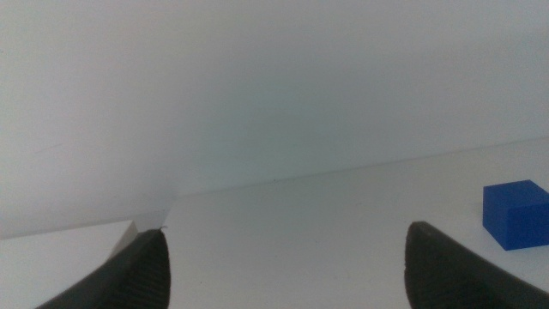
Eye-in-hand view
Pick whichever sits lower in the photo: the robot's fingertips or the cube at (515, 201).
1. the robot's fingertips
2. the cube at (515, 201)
1
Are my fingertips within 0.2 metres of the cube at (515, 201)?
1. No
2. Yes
1
